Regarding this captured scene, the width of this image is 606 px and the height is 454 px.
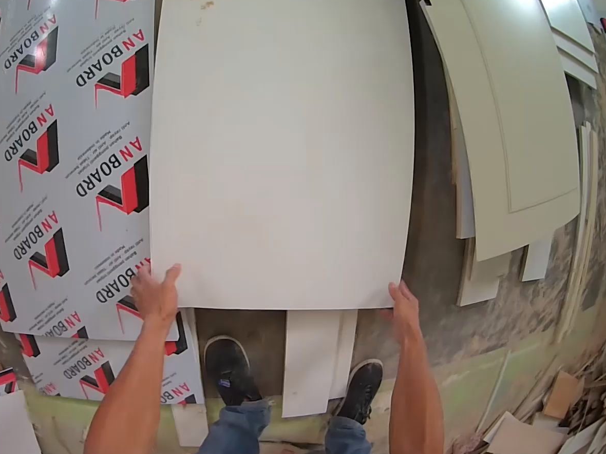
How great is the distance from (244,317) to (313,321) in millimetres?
156

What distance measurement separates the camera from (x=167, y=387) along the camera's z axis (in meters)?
0.644

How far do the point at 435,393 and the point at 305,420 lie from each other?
0.516 m

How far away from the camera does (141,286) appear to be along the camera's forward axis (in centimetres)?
49.5

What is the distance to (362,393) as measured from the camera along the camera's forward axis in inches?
29.09

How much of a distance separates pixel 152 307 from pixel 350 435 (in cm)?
57.7

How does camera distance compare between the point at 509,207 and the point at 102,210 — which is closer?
the point at 102,210

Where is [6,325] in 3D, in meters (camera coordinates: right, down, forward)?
(-0.735, 0.247, 0.507)

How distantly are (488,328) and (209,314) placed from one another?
854mm

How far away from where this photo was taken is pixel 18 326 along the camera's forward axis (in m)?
0.513

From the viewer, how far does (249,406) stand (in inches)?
24.25

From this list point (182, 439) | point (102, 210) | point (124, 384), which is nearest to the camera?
point (124, 384)

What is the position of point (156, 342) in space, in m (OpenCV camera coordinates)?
(-0.213, 0.173, 0.412)

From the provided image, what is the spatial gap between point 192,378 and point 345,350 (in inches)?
14.79

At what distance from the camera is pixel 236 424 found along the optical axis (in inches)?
22.33

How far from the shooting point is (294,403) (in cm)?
71.3

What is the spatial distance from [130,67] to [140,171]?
21.3cm

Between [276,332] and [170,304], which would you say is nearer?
[170,304]

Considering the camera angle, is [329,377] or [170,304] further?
[329,377]

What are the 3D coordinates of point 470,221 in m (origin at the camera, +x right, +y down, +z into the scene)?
(0.361, -0.016, 0.611)

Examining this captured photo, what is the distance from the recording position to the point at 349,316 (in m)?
0.718

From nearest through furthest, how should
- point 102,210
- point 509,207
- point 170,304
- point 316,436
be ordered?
point 170,304, point 102,210, point 509,207, point 316,436

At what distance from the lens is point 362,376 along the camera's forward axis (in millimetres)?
749
